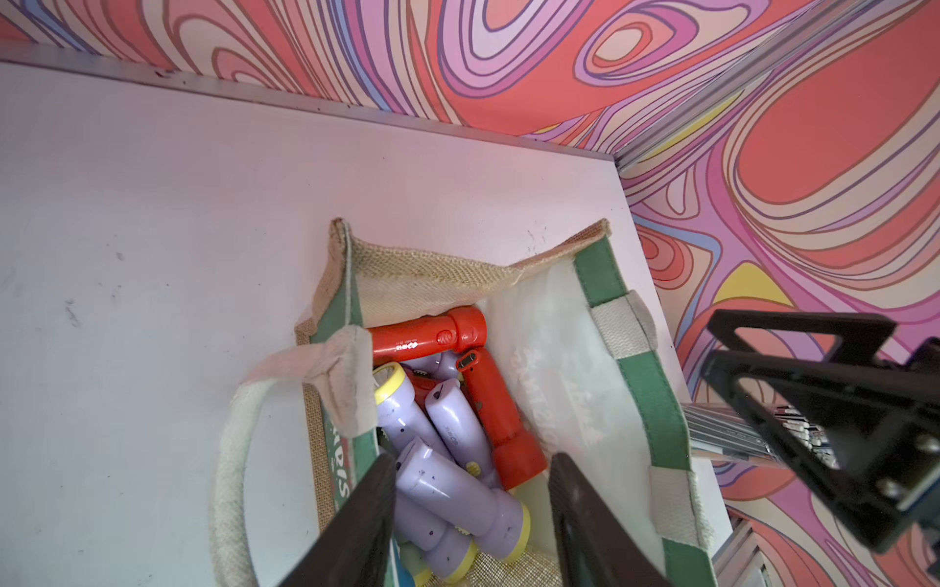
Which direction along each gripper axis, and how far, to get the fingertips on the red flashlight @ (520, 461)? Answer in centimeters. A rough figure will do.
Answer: Measured from the fingertips in the tool frame, the red flashlight @ (520, 461) lies 5 centimetres right, 18 centimetres down and 14 centimetres forward.
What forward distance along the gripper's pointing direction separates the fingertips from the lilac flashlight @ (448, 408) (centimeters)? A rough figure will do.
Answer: 16 centimetres ahead.
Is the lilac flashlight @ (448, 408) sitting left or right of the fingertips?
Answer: Hmm, left.
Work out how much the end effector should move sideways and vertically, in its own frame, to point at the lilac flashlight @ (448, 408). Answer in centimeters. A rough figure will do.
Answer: Move the gripper 2 centimetres left and 14 centimetres down.
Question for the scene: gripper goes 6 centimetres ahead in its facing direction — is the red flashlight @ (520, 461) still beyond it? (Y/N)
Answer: Y.
